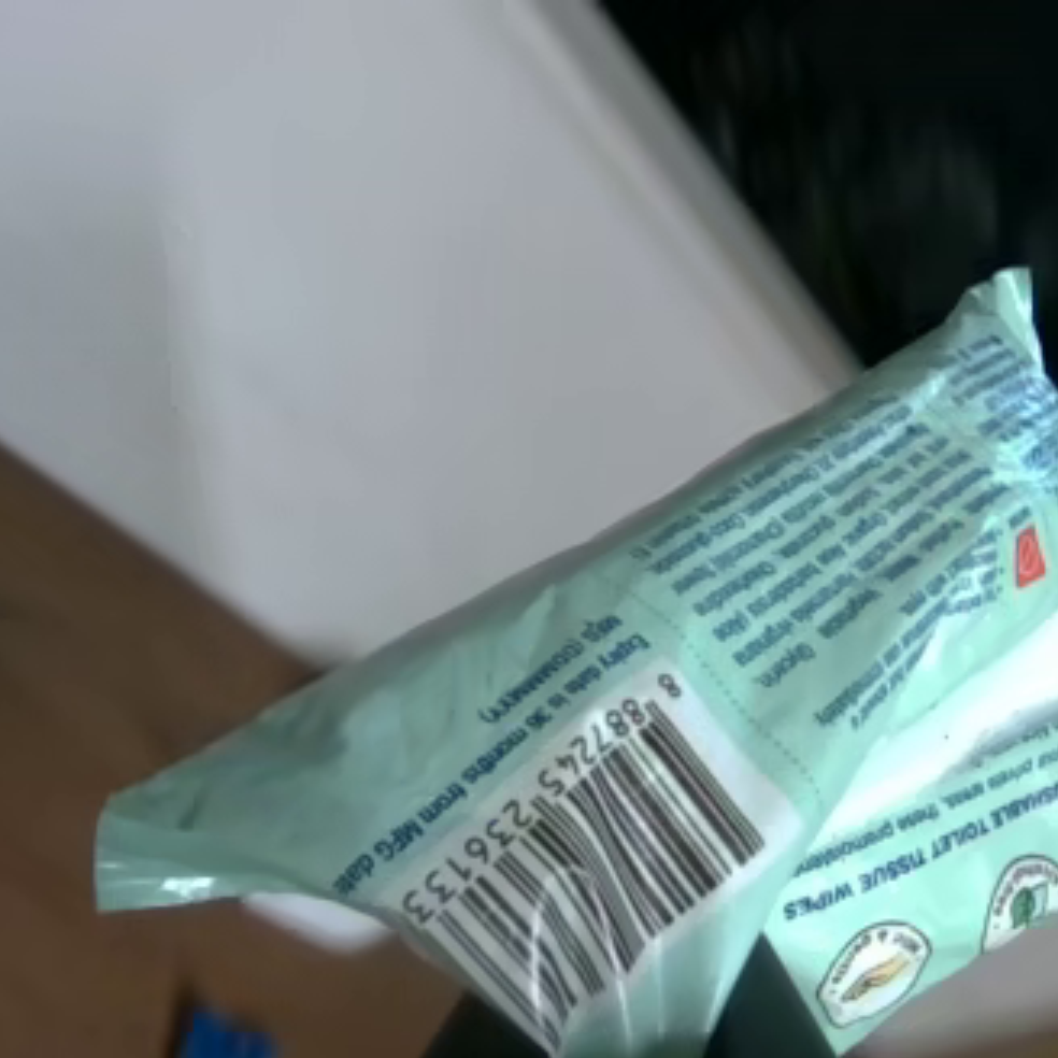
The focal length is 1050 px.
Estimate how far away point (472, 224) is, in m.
0.459
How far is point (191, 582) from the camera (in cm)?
62.4
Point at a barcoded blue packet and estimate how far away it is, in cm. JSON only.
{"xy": [782, 724], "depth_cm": 7.8}
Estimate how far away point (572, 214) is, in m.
0.456
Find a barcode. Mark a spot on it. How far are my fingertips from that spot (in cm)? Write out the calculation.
Where the fingertips would meet: pixel (604, 954), depth ≈ 9.5 cm
Barcode: pixel (630, 840), depth ≈ 7.3 cm
Forward = object depth − fingertip depth = 7.3 − 9.5 = -2.2 cm
Right of the fingertips ≈ 0.2 cm
Down from the fingertips ≈ -1.6 cm
Distance = √(forward² + right² + down²) = √((-2.2)² + 0.2² + (-1.6)²) = 2.7 cm
